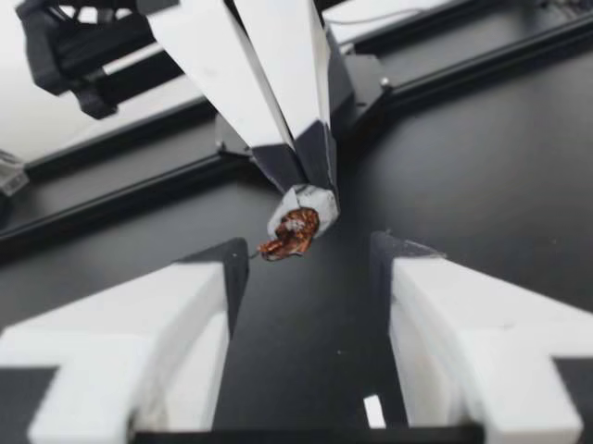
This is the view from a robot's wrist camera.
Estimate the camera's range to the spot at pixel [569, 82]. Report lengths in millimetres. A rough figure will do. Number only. 546
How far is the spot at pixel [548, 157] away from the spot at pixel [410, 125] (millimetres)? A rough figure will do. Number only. 148
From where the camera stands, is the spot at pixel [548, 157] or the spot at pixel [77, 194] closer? spot at pixel [548, 157]
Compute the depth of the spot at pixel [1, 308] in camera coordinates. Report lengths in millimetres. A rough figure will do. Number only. 588
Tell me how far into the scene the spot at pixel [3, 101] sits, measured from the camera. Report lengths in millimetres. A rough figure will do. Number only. 805
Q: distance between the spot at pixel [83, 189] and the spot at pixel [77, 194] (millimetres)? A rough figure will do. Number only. 11
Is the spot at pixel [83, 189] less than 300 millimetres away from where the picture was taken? No.
